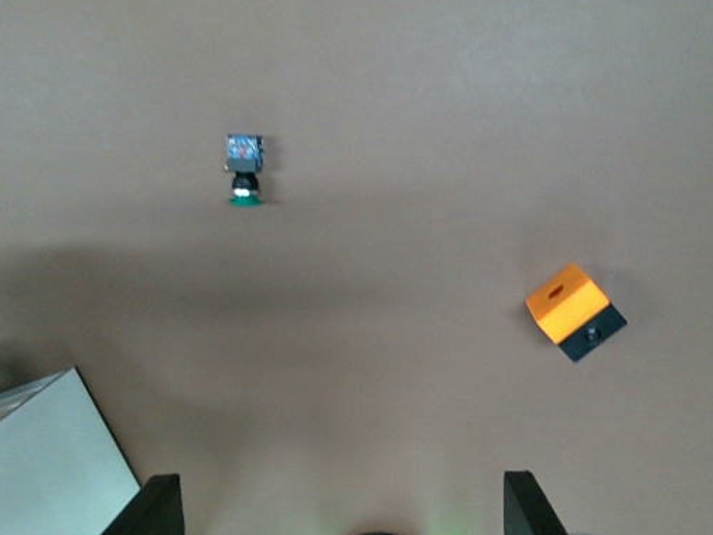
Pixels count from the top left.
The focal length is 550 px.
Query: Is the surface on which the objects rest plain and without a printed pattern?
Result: Yes, the surface is plain.
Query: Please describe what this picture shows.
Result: The picture shows a plain greyish surface viewed from above, with a small blue, black and green object, an orange and black block, part of a pale panel at the lower left, and dark gripper fingers at the bottom edge.
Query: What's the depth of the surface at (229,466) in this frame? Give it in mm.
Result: Around 758 mm.
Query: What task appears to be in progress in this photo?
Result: The gripper appears to be positioned above the surface, possibly to pick up an object, although the exact task is not clear.
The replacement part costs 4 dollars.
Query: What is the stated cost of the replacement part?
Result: 4 dollars.
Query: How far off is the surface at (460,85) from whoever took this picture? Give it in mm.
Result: Around 587 mm.
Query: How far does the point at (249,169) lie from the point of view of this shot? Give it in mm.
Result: Around 612 mm.
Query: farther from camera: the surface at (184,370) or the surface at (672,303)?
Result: The surface at (184,370).
